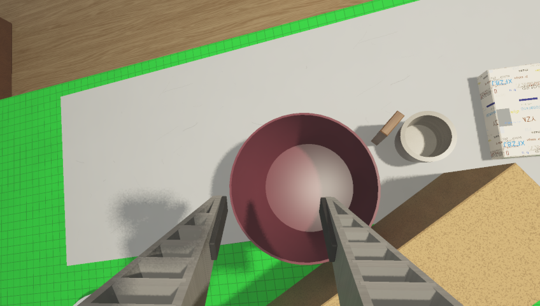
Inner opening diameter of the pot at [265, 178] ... 117 mm
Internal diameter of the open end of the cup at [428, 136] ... 39 mm
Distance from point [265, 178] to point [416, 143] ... 162 mm
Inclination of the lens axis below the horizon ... 76°
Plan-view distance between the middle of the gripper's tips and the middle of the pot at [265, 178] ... 12 mm
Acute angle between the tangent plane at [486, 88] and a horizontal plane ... 90°
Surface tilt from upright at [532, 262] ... 90°
